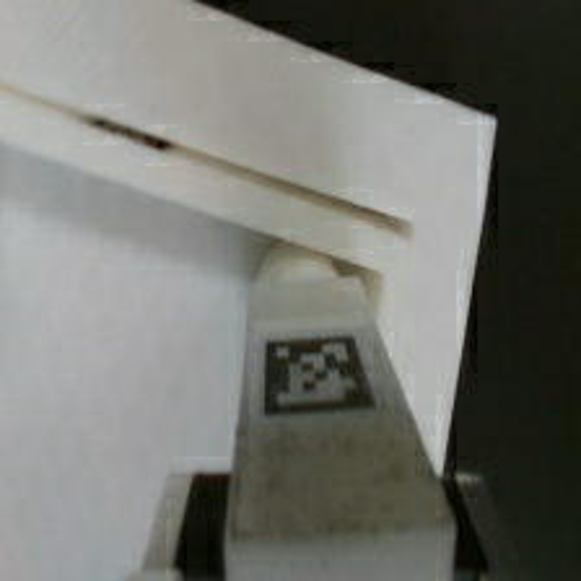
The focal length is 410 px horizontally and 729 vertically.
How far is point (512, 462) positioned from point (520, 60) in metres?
0.085

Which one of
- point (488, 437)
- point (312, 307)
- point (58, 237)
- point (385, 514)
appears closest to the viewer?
point (385, 514)

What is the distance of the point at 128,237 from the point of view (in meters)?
0.134

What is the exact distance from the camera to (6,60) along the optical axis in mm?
100

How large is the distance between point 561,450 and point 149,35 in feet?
0.557

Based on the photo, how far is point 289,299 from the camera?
3.86 inches

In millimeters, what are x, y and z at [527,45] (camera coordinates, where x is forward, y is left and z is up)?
(139, -79, 46)

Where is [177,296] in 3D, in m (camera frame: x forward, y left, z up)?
(0.138, 0.040, -0.002)

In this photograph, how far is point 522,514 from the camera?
0.165 meters

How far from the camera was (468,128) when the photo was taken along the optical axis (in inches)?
4.48

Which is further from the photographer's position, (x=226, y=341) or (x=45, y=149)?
(x=226, y=341)

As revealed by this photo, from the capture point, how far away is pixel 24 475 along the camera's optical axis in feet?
0.470

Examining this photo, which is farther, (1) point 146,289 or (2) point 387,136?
(1) point 146,289

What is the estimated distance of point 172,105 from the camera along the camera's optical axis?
0.344 feet

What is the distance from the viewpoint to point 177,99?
105 millimetres

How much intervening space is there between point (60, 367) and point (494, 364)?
15.4cm

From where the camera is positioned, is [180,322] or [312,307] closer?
[312,307]

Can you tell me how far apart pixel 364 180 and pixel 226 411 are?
6.9cm

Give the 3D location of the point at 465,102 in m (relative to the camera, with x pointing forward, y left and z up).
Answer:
(0.140, -0.058, 0.035)

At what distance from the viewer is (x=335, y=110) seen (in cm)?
10.9

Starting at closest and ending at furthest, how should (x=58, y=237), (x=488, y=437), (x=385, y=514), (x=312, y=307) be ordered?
(x=385, y=514)
(x=312, y=307)
(x=58, y=237)
(x=488, y=437)

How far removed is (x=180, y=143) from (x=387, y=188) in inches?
2.22

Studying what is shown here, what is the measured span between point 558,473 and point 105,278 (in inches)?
6.93
